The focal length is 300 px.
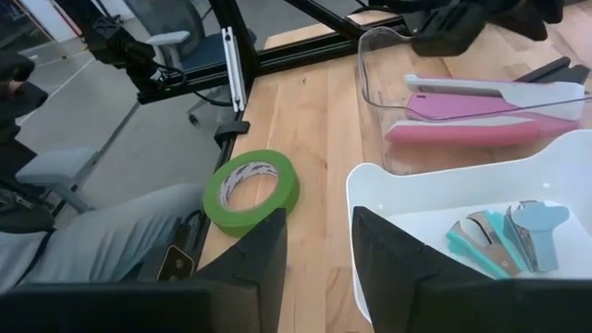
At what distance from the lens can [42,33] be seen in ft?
14.829

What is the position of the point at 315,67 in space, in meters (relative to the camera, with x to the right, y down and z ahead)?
(0.043, -0.187, 0.554)

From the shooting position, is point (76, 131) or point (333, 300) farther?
point (76, 131)

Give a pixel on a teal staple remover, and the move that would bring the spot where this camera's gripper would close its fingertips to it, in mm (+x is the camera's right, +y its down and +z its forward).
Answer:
(499, 234), offset (158, 35, 131)

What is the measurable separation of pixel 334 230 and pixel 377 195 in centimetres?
6.5

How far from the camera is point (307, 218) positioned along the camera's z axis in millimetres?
336

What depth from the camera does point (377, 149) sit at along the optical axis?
14.81 inches

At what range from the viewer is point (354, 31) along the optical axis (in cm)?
52.3

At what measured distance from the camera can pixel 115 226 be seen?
697 mm

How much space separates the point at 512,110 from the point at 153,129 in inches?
99.19

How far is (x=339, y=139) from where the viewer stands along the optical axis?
0.408m

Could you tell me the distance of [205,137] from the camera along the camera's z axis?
2.081m

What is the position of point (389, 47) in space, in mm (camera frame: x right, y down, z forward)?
(172, -214, 527)

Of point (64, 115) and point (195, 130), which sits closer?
point (195, 130)

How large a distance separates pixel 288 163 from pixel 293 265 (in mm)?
125

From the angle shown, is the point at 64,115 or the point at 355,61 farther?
the point at 64,115

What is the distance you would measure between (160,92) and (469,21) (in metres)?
0.606

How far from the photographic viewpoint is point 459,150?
0.319 metres
